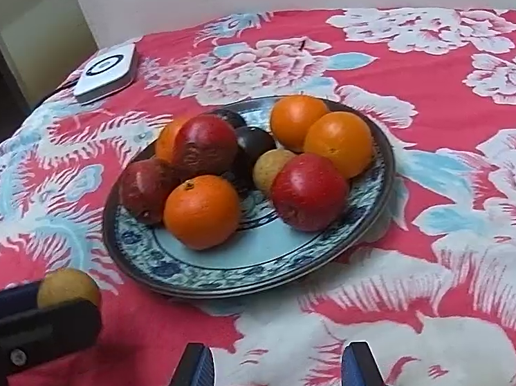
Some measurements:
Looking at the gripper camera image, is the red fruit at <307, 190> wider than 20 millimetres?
yes
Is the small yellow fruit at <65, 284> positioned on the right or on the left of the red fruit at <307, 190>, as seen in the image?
left
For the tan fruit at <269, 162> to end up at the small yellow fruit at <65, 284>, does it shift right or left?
left
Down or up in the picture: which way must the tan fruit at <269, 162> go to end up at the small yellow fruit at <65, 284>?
down
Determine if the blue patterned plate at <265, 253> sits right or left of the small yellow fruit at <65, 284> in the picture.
right
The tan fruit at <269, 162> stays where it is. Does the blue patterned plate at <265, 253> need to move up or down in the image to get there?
up
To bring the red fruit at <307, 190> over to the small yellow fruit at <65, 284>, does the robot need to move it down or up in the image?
down
